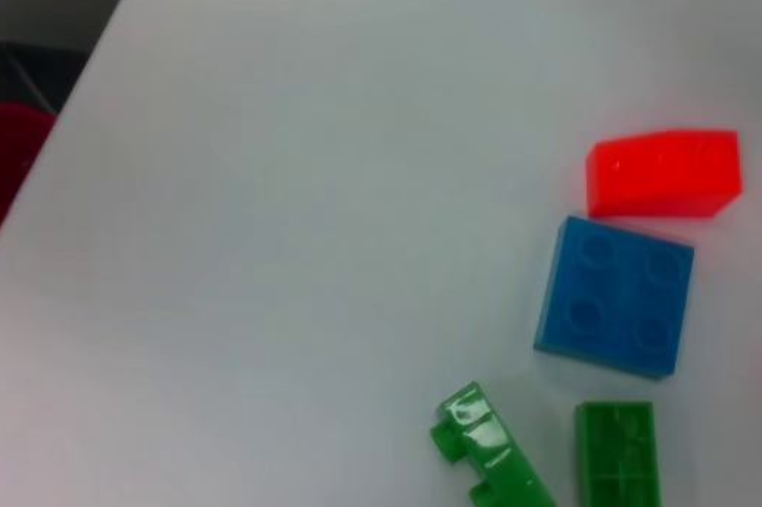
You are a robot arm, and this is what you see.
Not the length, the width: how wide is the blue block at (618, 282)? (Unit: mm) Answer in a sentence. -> The blue block at (618, 282) measures 31 mm across.
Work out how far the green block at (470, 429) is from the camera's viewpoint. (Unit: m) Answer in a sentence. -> The depth of the green block at (470, 429) is 0.194 m.
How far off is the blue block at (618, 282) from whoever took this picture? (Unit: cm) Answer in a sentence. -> The estimated depth of the blue block at (618, 282) from the camera is 20.5 cm.
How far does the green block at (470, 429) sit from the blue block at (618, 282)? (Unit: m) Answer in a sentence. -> distance from the blue block at (618, 282) to the green block at (470, 429) is roughly 0.048 m
